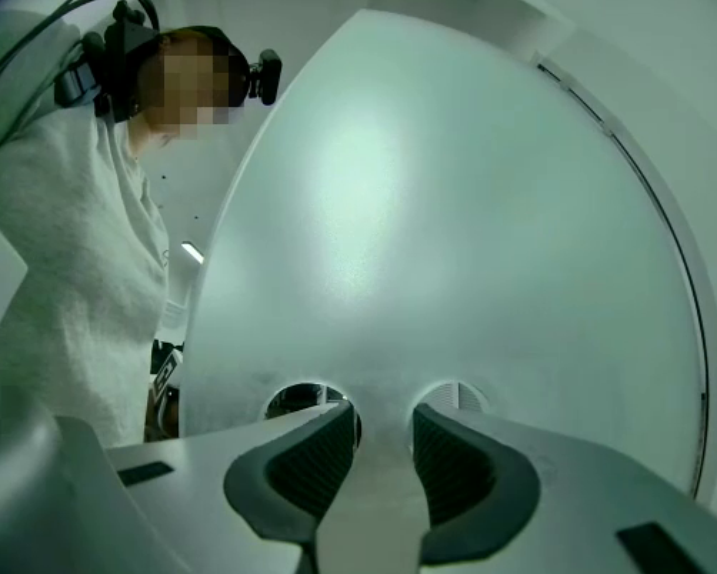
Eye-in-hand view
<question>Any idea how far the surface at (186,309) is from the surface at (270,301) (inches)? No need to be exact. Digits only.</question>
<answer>250</answer>
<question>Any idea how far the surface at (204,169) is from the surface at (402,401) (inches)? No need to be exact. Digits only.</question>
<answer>146</answer>
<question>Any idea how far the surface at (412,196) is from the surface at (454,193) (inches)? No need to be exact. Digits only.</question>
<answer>1</answer>
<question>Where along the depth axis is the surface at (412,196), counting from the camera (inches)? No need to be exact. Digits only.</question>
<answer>5</answer>
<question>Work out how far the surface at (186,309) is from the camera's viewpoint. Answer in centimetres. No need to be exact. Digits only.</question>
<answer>474</answer>
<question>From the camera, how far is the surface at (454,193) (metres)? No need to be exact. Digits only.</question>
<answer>0.12</answer>
